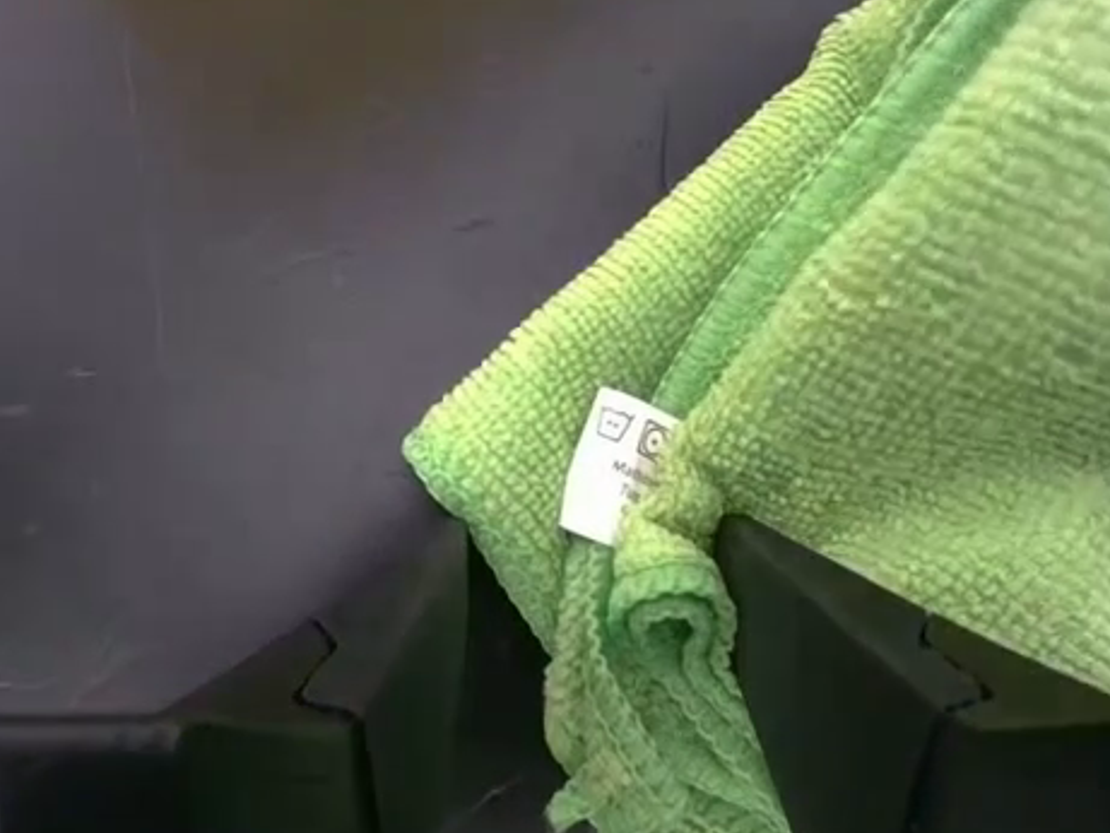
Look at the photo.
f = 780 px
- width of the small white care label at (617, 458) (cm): 1
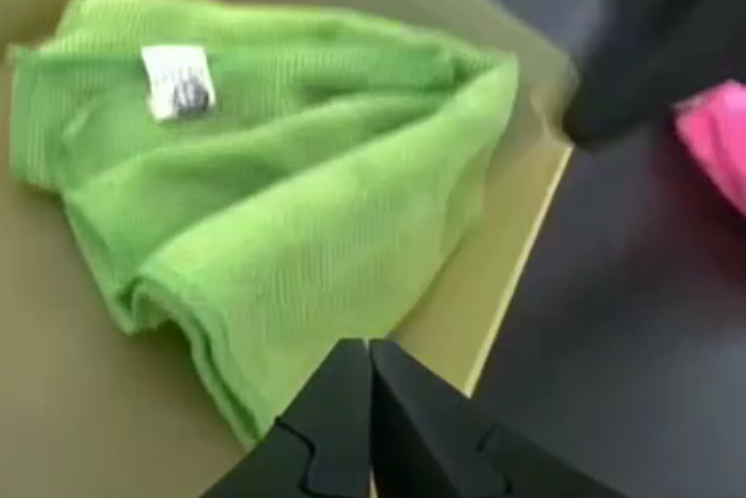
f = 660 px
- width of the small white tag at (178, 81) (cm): 2
